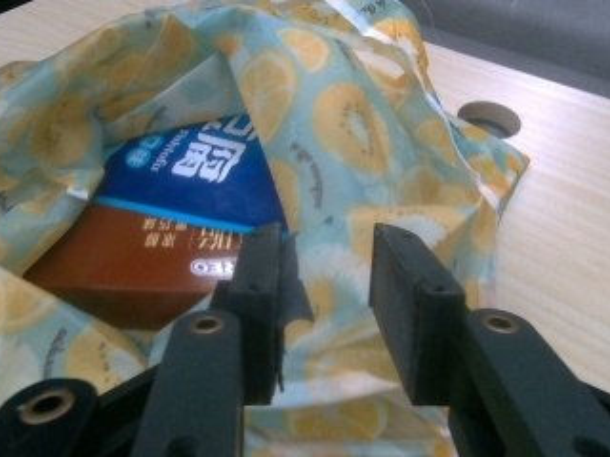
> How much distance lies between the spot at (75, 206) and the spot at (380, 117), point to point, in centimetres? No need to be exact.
17 centimetres.
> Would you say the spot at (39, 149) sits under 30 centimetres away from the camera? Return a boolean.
True
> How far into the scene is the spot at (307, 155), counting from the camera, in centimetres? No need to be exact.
19 centimetres.
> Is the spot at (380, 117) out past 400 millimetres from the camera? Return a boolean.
False
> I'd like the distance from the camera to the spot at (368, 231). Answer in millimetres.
166 millimetres.
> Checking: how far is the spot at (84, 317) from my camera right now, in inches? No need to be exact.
7 inches.
